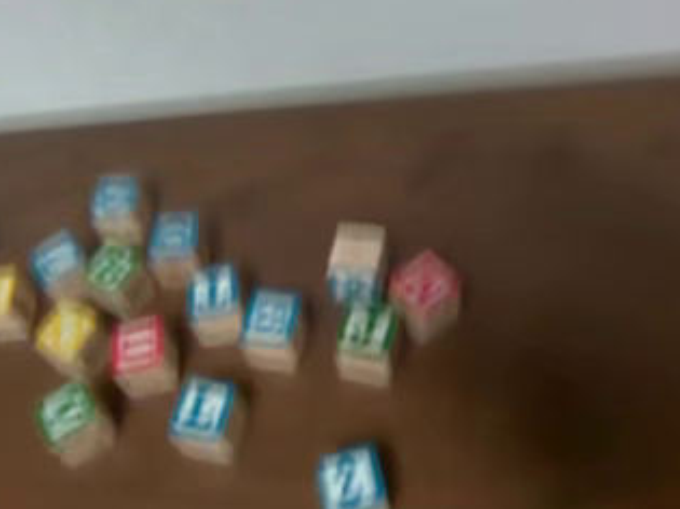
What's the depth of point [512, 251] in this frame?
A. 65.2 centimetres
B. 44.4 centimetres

B.

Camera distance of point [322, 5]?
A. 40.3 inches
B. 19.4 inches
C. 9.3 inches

B.

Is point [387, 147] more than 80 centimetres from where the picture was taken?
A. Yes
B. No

B.

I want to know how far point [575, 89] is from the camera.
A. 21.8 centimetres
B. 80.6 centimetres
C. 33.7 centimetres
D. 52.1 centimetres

D.

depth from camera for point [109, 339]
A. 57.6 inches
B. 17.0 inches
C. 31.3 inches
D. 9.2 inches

B.

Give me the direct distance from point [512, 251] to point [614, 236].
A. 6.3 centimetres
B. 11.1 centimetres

A.

